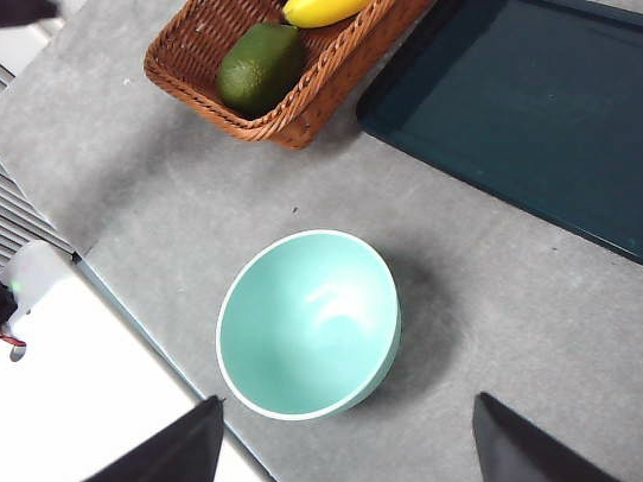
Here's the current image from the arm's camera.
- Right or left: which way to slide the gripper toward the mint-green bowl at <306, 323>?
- Left.
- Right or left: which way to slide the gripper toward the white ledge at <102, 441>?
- Left.
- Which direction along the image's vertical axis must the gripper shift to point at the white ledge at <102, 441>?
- Down.
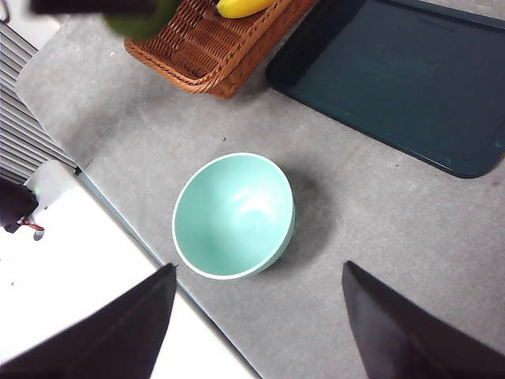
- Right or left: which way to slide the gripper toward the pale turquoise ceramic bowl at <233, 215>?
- Left.
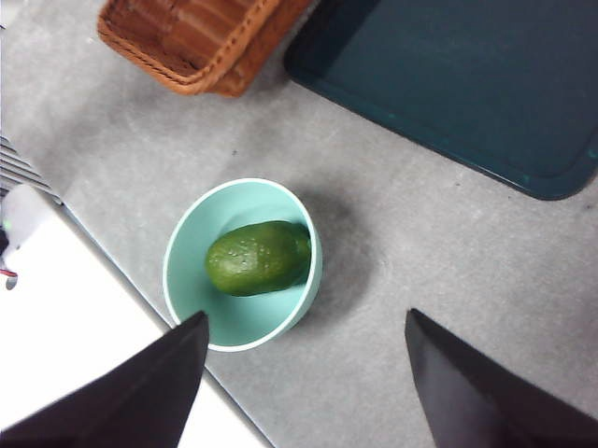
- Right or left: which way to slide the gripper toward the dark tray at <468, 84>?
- Right.
